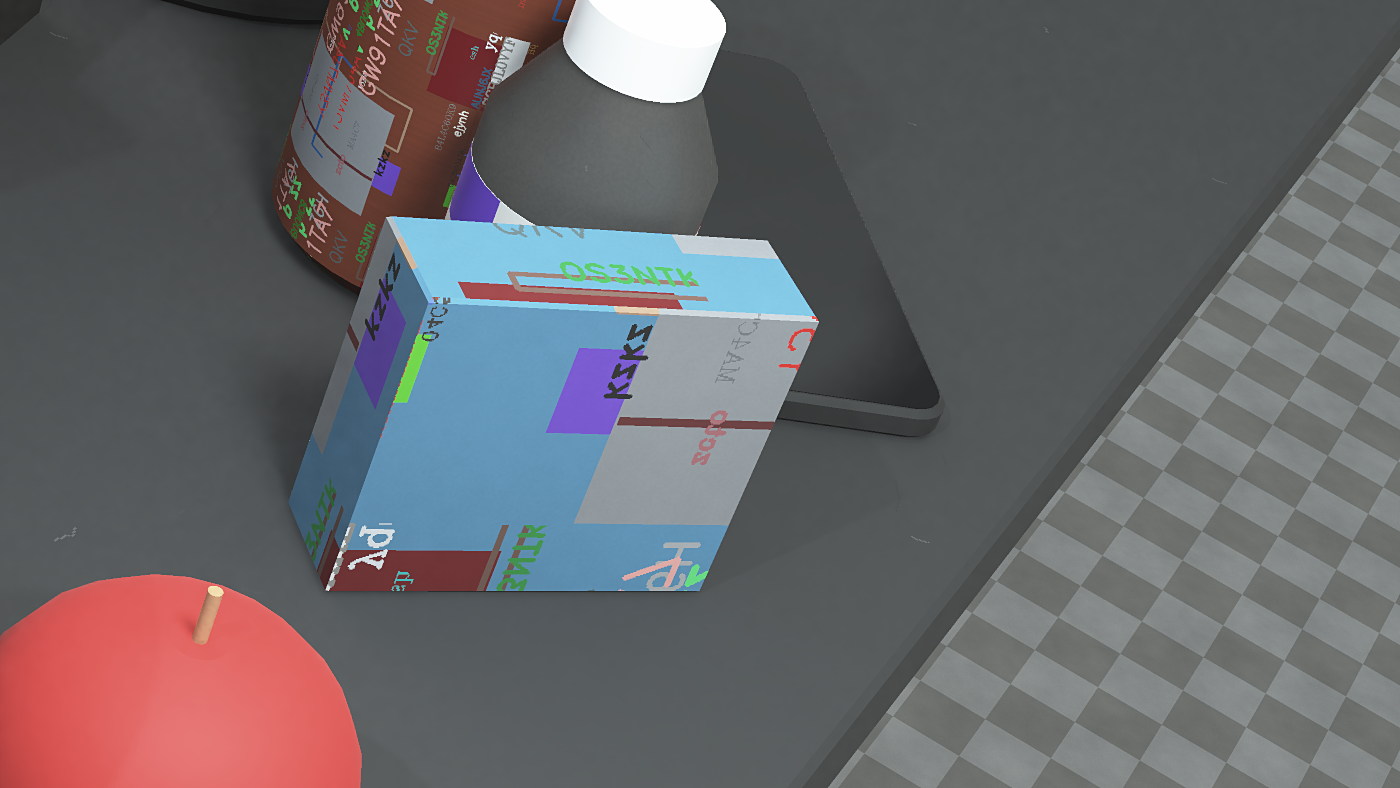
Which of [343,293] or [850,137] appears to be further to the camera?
[850,137]

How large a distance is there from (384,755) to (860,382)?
186mm

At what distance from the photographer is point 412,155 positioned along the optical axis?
2.204 feet

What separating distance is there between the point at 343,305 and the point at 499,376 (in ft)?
0.363

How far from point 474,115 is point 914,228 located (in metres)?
0.179

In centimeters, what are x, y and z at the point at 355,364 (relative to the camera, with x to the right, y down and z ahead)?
(-6.6, -0.6, 60.3)

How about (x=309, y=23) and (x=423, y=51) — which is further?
(x=309, y=23)

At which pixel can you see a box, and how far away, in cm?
(546, 408), 60.3 cm

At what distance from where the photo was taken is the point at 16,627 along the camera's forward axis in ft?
1.653

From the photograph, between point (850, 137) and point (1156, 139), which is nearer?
point (850, 137)

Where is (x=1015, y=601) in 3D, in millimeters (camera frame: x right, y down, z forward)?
(224, 147, 2227)

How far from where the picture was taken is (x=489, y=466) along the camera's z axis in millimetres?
608

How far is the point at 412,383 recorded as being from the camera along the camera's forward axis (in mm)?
586

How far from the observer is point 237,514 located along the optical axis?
62.4 cm

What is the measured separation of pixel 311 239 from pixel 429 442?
0.111 metres

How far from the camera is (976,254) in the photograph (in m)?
0.810

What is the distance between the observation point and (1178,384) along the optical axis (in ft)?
8.371

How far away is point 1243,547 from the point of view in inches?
93.98
